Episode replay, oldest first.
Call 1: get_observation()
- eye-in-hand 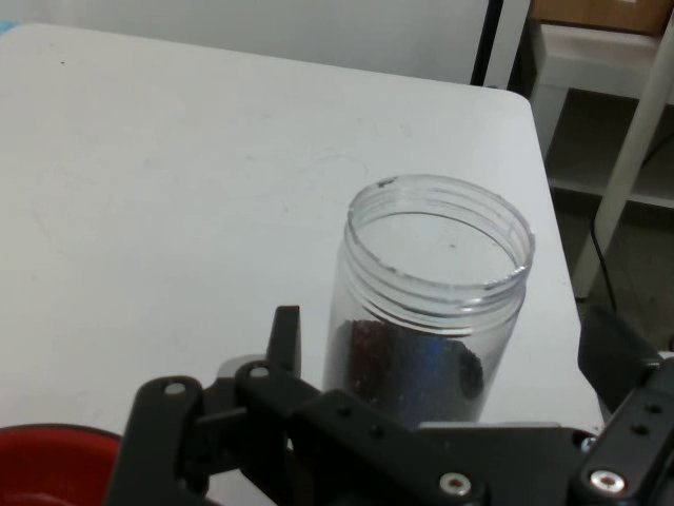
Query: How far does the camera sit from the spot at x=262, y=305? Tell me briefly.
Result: Depth: 42.2 centimetres.
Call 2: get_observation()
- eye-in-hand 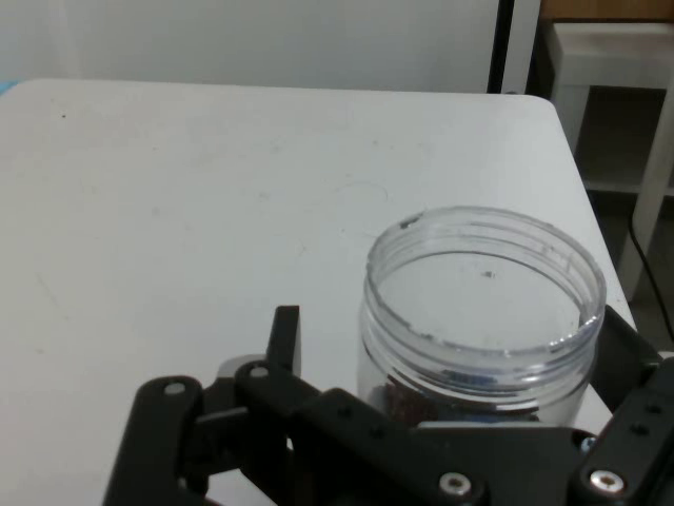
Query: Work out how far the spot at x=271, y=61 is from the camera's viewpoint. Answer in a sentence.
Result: Its depth is about 110.8 centimetres.
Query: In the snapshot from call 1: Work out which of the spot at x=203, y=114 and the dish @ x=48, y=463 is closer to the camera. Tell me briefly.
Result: Going with the dish @ x=48, y=463.
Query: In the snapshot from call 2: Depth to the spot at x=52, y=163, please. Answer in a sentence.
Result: Its depth is about 58.2 centimetres.
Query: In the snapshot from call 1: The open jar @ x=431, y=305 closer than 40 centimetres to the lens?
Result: Yep
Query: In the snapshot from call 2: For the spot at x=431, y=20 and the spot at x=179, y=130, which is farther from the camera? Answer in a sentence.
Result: The spot at x=431, y=20 is the more distant one.
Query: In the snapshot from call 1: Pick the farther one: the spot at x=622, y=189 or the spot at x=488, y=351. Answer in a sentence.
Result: The spot at x=622, y=189 lies farther out.
